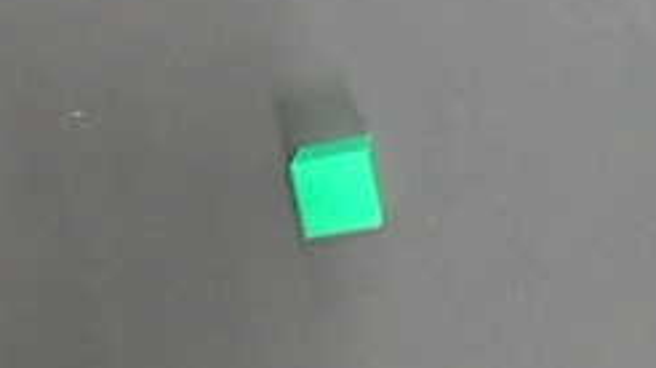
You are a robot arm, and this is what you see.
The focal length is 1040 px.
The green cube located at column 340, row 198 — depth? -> 0.459 meters
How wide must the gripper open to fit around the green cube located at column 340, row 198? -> 0.038 meters
